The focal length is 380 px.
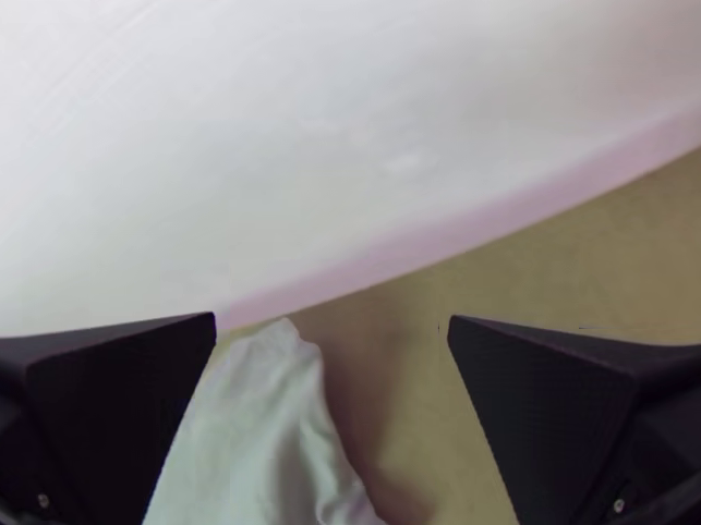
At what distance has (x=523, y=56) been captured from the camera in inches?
5.79

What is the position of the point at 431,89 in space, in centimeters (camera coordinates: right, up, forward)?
(3.8, 7.9, 15.7)

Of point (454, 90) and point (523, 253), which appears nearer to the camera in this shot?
point (454, 90)

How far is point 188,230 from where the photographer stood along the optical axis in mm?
201

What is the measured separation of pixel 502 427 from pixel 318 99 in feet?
0.465

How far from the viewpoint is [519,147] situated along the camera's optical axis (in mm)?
191

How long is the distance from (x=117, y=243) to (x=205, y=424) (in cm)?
14.6

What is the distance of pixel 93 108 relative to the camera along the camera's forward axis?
5.25 inches

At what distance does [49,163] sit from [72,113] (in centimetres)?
3.8

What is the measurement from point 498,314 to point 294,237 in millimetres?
129

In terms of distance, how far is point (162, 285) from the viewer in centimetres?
23.9

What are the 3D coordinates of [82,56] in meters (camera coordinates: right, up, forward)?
(-0.117, 0.088, 0.113)

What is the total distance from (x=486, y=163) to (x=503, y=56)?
6.5 centimetres

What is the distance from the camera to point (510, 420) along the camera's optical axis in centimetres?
7.6

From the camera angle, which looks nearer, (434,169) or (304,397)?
(434,169)

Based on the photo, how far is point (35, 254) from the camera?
193 mm

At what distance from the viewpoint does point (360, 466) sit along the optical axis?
201 millimetres

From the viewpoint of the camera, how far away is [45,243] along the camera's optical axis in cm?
18.7

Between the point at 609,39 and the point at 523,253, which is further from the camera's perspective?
the point at 523,253

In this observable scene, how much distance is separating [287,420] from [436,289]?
0.129m

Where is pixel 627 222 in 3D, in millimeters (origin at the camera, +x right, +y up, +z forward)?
(181, 21, 195)
